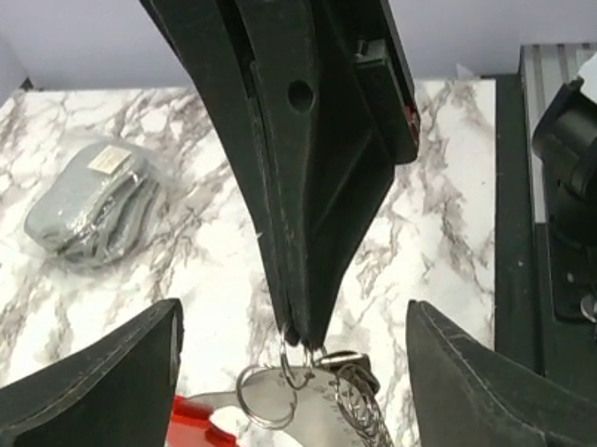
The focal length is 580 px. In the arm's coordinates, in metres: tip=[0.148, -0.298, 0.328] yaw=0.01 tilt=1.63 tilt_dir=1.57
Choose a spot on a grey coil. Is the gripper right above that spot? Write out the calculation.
Grey coil: pixel (370, 422)
Spot straight below the gripper: below the image
Error right in the image ≈ 0.011 m
Error up in the image ≈ 0.012 m
Image right, in the arm's axes = (cos(yaw), sin(yaw)) = (cos(0.01), sin(0.01)) = (1.000, 0.010)
Image up, in the arm's axes = (-sin(yaw), cos(yaw)) = (-0.010, 1.000)
Move = error right × image right + error up × image up = 0.011 × (1.000, 0.010) + 0.012 × (-0.010, 1.000) = (0.011, 0.012) m
Target = tip + move = (0.148, -0.298) + (0.011, 0.012) = (0.159, -0.286) m
Length of the move = √(0.011² + 0.012²) = 0.016 m
Lined up (within 0.02 m)? 0.016 < 0.02, so yes
